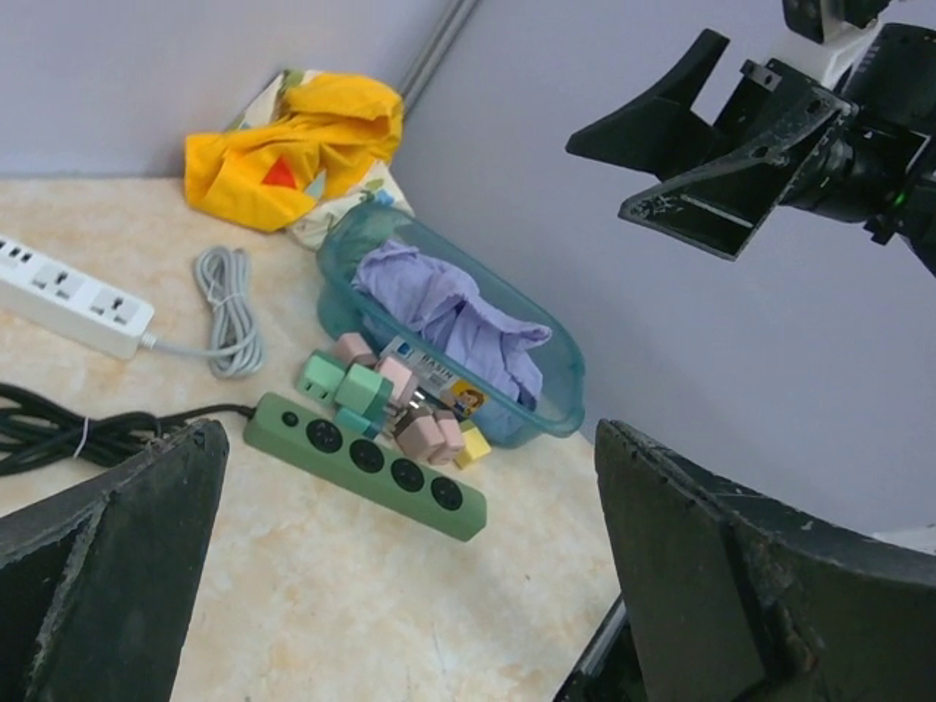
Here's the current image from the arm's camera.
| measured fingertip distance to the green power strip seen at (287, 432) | 43.1 centimeters. |
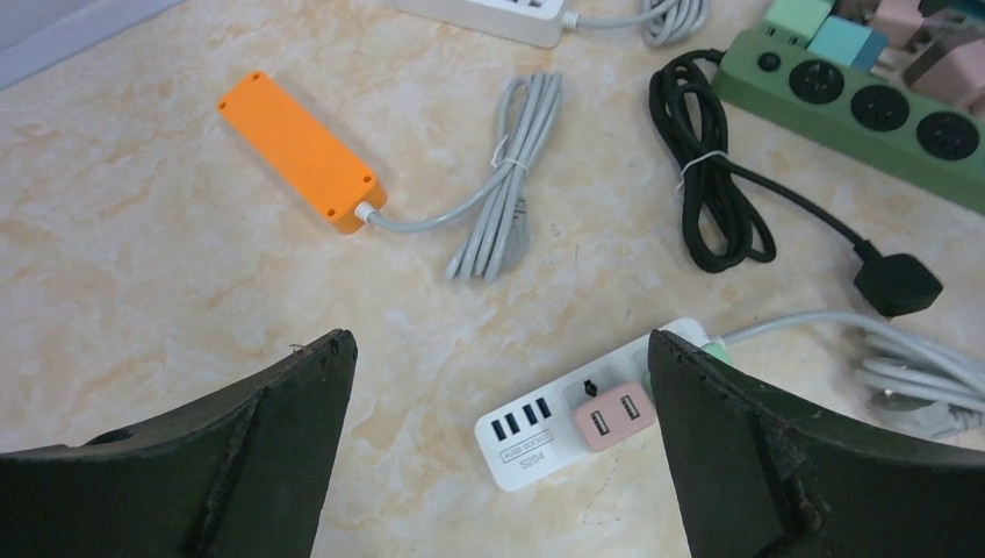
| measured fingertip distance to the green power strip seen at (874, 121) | 34.6 centimeters. |
